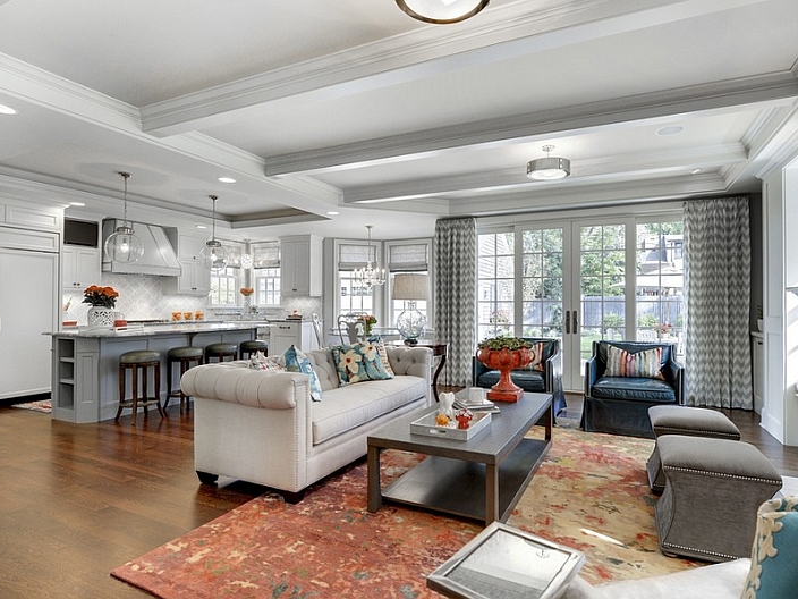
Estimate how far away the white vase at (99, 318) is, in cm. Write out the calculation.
Opposite edges: (87, 318), (115, 318)
True size ≈ 32.1 cm
Size in pixels = 115 - 87 = 28 px
Focal length ≈ 470 px
Distance from the camera = focal length · true size / size in pixels = 470 · 32.1 / 28 = 538.8 cm
